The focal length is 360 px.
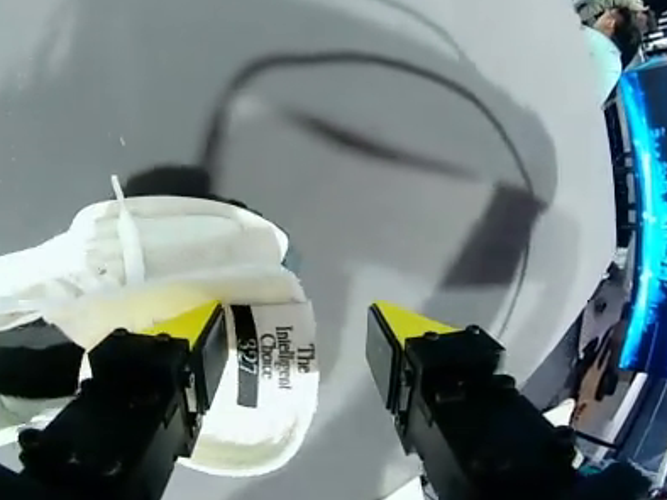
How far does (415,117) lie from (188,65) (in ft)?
0.573

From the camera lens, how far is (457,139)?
29.2 centimetres

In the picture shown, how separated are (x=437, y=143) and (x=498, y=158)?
9.0 centimetres

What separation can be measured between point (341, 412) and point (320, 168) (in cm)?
19.6

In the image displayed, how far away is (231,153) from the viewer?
203 millimetres

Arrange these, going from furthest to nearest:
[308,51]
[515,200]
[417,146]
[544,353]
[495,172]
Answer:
[544,353]
[515,200]
[495,172]
[417,146]
[308,51]

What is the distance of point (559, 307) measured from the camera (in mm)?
446

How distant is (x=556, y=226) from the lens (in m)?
0.405

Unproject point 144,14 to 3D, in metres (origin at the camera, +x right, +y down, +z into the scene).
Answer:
(-0.112, -0.137, 0.158)

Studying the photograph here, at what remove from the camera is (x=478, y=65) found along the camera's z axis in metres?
0.296

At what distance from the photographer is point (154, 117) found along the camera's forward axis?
177 mm

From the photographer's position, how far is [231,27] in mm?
186

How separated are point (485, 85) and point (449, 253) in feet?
0.544

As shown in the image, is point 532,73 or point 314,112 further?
point 532,73

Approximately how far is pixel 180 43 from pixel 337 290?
195 millimetres

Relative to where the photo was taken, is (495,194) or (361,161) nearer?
(361,161)

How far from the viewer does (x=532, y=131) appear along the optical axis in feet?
1.159

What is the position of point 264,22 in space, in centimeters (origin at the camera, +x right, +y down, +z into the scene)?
(-4.3, -14.6, 19.6)

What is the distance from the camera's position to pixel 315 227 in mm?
238

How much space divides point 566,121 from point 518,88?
13.5 cm

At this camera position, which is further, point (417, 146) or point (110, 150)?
point (417, 146)

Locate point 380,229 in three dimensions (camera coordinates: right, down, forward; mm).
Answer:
(34, -14, 264)

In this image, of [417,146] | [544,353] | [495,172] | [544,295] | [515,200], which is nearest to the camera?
[417,146]
